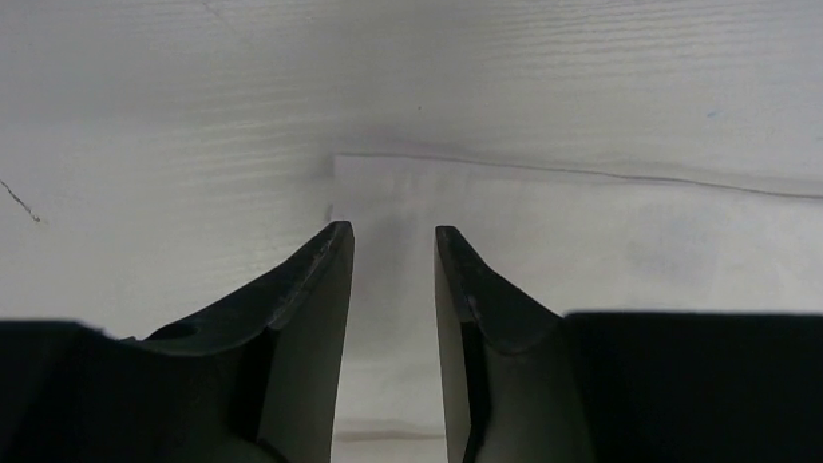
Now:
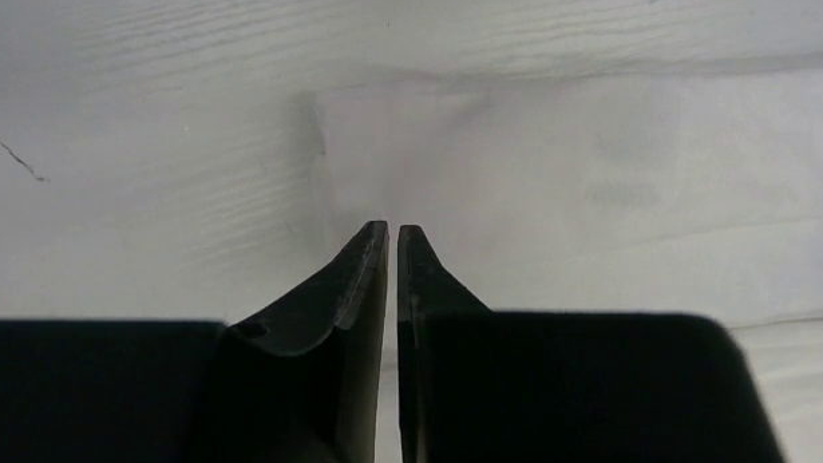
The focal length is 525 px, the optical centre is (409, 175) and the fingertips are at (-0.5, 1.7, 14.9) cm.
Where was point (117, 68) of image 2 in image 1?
[119, 108]
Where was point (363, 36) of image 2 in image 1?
[391, 111]
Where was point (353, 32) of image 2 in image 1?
[381, 105]
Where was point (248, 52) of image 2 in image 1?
[263, 109]
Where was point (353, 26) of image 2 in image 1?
[382, 98]
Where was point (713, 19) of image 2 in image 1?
[775, 138]
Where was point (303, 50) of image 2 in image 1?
[324, 115]
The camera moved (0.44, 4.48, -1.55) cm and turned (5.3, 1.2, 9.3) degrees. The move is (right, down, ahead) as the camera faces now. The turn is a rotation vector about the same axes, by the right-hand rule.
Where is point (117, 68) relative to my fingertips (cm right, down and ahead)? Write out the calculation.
In image 1: (119, 108)
Lens distortion: small
With the camera's turn undone = (119, 108) rotated by (-5.3, -1.2, -9.3) degrees = (102, 205)
Disparity in y = 205 − 68 = 137 px
Pixels from centre = 205 − 175 = 30 px
Depth = (focal length × move down − pixels from centre × move ahead) / disparity = (525 × 4.48 − 30 × (-1.55)) / 137 = (2352 − (-46.5)) / 137 = 2398.5 / 137 = 17.5 cm
Right of the camera ≈ -9.9 cm
Down from the camera ≈ -3.6 cm
Offset = (right, down, depth) − fingertips = (-9.9, -3.6, 17.5) − (-0.5, 1.7, 14.9) = (-9.4, -5.3, 2.6) cm
Between the fingers? no
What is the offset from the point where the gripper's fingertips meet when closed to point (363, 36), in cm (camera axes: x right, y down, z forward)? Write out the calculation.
In image 1: (391, 111)
Lens distortion: small
With the camera's turn undone = (391, 111) rotated by (-5.3, -1.2, -9.3) degrees = (374, 164)
Disparity in y = 164 − 36 = 128 px
Pixels from centre = 164 − 175 = -11 px
Depth = (focal length × move down − pixels from centre × move ahead) / disparity = (525 × 4.48 − (-11) × (-1.55)) / 128 = (2352 − 17.05) / 128 = 2334.95 / 128 = 18.2 cm
Right of the camera = (x − centre x) × depth / focal length = (363 − 409) × 18.2 / 525 = -1.6 cm
Down from the camera = (y − centre y) × depth / focal length = (36 − 175) × 18.2 / 525 = -4.8 cm
Offset = (right, down, depth) − fingertips = (-1.6, -4.8, 18.2) − (-0.5, 1.7, 14.9) = (-1.1, -6.5, 3.3) cm
Between the fingers? no
